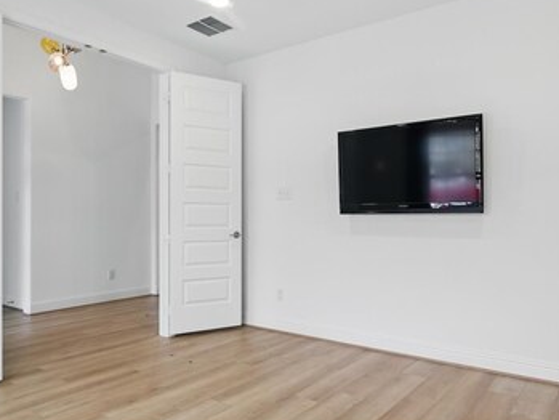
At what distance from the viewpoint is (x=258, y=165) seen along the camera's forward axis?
15.5 ft

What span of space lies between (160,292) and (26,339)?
4.19ft

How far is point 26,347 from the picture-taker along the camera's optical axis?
12.4 feet

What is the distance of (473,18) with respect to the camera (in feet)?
11.9

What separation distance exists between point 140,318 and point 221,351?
5.11 ft

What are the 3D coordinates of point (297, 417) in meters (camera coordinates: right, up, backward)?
(0.09, -1.15, -2.58)

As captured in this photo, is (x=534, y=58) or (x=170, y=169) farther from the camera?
(x=170, y=169)

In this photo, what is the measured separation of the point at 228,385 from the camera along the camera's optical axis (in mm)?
3041

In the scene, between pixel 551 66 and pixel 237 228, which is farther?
pixel 237 228

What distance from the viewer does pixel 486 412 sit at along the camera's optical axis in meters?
2.76

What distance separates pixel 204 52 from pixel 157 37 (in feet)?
1.94

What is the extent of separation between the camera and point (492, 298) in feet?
11.5

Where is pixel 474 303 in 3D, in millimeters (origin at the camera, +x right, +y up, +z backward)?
(1429, -696, -3584)

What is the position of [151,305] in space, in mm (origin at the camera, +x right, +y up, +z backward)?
(-1633, -1202, -5708)

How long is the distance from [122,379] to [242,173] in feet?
7.91

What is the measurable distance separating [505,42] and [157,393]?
3.41m

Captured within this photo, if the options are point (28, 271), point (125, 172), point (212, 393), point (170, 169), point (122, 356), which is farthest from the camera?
point (125, 172)

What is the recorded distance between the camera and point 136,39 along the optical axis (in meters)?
4.00

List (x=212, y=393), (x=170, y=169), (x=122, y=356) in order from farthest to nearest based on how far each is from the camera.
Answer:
(x=170, y=169) → (x=122, y=356) → (x=212, y=393)

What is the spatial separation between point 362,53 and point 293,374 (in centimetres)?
272

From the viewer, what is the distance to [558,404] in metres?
2.92

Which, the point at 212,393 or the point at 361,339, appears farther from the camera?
the point at 361,339

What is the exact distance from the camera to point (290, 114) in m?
4.54
